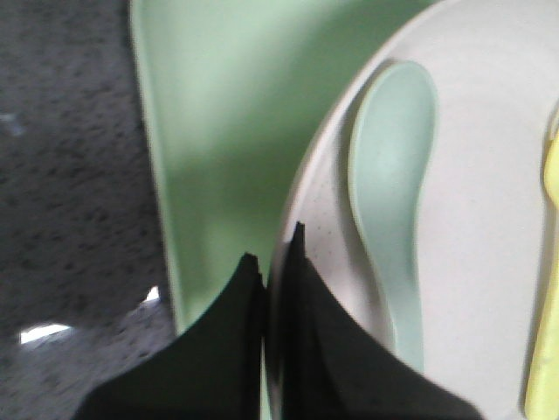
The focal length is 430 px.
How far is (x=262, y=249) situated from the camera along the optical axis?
0.179 meters

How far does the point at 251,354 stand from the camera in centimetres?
8.7

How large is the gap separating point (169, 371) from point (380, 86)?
0.119m

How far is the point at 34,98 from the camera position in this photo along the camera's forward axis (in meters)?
0.141

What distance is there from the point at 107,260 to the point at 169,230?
0.024 meters

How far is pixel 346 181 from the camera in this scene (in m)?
0.156

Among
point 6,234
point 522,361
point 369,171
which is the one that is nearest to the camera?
point 6,234

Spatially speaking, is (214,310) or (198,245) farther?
(198,245)

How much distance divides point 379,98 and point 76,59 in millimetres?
105

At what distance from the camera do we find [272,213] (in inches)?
7.13

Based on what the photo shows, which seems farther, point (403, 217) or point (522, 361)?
point (522, 361)

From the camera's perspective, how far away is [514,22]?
0.559ft

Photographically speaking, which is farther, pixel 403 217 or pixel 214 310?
pixel 403 217

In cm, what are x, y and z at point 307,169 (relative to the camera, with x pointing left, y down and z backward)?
(-0.8, -0.6, -12.3)

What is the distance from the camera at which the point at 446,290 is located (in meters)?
0.190

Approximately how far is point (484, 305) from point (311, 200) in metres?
0.113

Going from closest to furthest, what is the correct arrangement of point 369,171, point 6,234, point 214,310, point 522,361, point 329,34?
point 214,310 < point 6,234 < point 369,171 < point 329,34 < point 522,361

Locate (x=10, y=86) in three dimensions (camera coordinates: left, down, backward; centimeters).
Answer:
(8.6, -3.3, -13.8)

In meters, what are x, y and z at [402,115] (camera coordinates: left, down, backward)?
(-0.046, -0.029, -0.163)

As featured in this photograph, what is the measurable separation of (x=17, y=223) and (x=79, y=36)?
0.215 feet

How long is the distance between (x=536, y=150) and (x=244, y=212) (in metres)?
0.141

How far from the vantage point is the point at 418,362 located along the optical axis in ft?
0.601

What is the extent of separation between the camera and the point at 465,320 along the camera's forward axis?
0.196 meters
